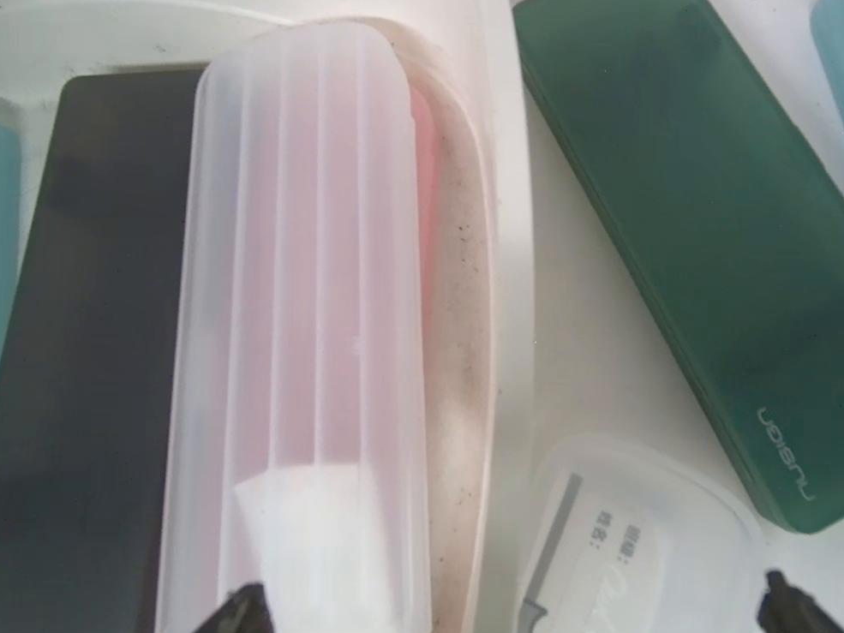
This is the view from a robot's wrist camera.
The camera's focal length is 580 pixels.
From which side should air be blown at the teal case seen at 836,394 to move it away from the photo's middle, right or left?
Left
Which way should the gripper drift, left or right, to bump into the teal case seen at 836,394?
Right
